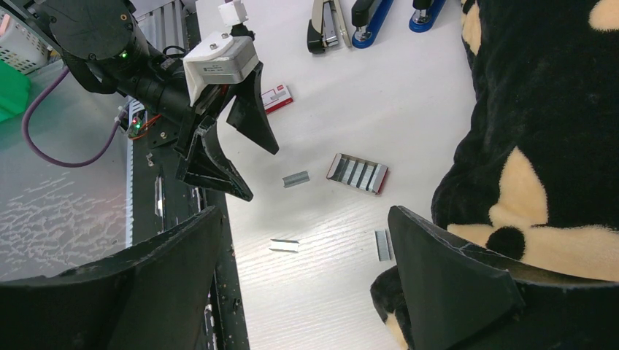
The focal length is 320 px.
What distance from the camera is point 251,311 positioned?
382 millimetres

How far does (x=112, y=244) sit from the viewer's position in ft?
1.56

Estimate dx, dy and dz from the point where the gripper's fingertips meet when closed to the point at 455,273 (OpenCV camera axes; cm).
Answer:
(4.0, 0.9, -6.8)

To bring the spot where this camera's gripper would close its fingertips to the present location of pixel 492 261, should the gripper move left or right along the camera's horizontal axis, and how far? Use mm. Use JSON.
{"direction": "right", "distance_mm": 50}

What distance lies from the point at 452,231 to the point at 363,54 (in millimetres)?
334

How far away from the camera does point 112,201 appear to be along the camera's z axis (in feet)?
1.68

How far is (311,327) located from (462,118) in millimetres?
324

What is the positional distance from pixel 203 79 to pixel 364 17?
0.31 m

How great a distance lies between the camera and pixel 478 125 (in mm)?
356

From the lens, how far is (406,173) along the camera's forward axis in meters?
0.40

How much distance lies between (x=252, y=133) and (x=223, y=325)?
0.24m

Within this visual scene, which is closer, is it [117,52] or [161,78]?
[117,52]

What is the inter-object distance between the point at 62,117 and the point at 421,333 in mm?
790

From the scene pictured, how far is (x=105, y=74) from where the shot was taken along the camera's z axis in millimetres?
278

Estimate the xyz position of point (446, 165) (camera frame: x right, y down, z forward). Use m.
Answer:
(0.173, -0.013, 0.394)

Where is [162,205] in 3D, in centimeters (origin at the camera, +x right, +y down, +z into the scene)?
(-22.2, 4.5, 47.9)

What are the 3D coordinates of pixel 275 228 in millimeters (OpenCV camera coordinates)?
(-43, 70, 420)

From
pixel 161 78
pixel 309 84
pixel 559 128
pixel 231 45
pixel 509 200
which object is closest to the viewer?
pixel 559 128

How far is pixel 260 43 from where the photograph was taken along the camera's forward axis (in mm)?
586

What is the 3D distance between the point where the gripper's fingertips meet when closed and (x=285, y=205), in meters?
0.28

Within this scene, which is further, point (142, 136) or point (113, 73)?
point (142, 136)

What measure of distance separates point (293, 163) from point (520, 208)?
29.2 centimetres

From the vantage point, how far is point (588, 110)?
0.20 meters

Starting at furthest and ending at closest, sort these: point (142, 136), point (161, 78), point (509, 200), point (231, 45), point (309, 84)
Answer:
point (142, 136)
point (309, 84)
point (161, 78)
point (231, 45)
point (509, 200)

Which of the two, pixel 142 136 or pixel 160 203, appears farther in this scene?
pixel 142 136

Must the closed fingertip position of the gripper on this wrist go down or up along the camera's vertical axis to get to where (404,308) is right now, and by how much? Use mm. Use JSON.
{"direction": "down", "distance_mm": 100}

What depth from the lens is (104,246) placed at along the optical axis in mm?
477
